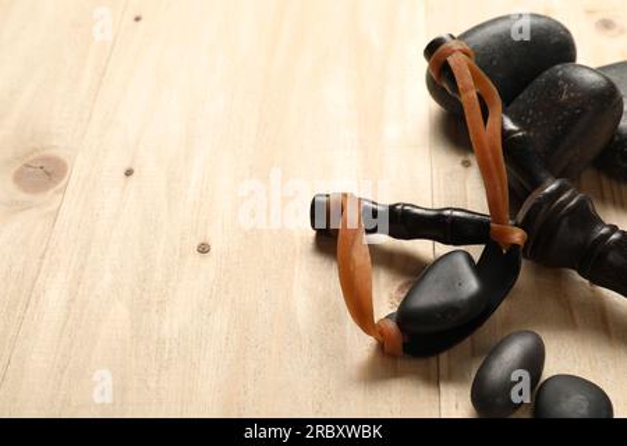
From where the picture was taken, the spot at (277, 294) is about 0.629 meters away.
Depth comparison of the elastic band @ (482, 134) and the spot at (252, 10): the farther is the spot at (252, 10).
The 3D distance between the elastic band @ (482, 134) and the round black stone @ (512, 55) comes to 0.083 meters.
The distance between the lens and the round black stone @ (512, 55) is 0.665 meters.
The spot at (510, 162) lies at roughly 0.621 meters from the camera.
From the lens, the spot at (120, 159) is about 0.690 meters away.
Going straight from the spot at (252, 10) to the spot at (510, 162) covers 0.202 meters.
